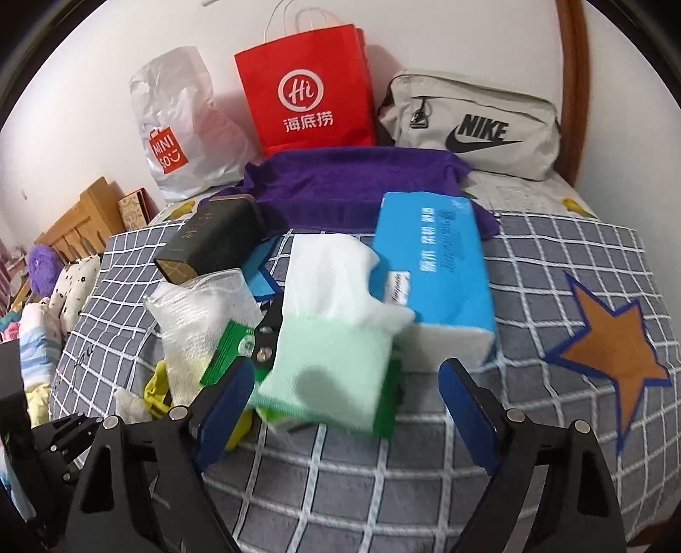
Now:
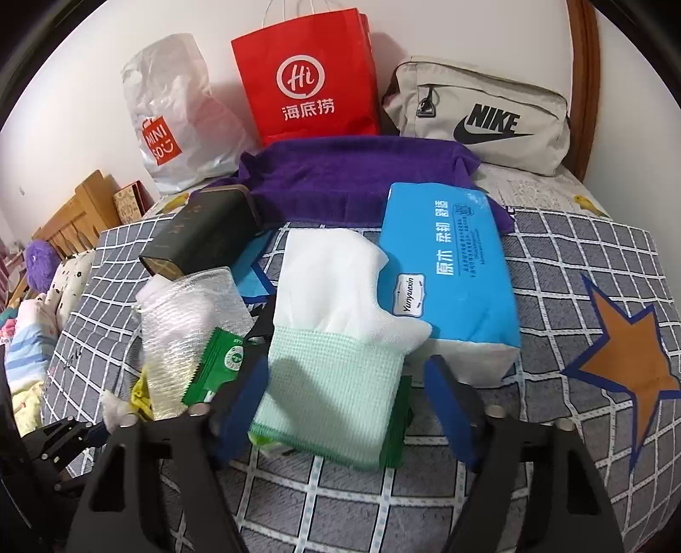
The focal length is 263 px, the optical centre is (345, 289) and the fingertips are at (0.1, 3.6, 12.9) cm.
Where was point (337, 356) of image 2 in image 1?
[336, 340]
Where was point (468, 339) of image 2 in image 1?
[447, 323]
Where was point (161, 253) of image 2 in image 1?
[175, 256]
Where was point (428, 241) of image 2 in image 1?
[414, 243]
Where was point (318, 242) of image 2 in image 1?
[319, 246]
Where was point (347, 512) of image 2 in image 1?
[347, 484]
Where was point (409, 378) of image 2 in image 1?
[399, 361]
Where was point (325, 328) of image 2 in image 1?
[326, 317]
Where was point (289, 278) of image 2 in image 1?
[295, 277]
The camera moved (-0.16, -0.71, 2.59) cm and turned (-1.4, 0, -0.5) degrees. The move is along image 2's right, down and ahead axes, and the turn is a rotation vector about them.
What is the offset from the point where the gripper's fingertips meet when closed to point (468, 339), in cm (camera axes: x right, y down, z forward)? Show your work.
Match in image 1: (447, 323)
Lens distortion: too large to triangulate
Depth by eye ≈ 11.5 cm
Right of the camera ≈ 5.9 cm
Down from the camera ≈ 2.4 cm
Offset = (right, down, depth) - fingertips = (5.9, 2.4, 11.5) - (0.1, 3.6, 12.9) = (5.8, -1.2, -1.4) cm
If I closed now, would that point be between the fingertips? no
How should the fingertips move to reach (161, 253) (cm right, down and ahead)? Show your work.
Match in image 1: (175, 256)
Lens distortion: too large to triangulate
Depth by eye ≈ 19.6 cm
Right of the camera ≈ -17.0 cm
Down from the camera ≈ -3.3 cm
Offset = (right, down, depth) - fingertips = (-17.0, -3.3, 19.6) - (0.1, 3.6, 12.9) = (-17.1, -6.9, 6.7) cm
If I closed now, would that point be between the fingertips? no
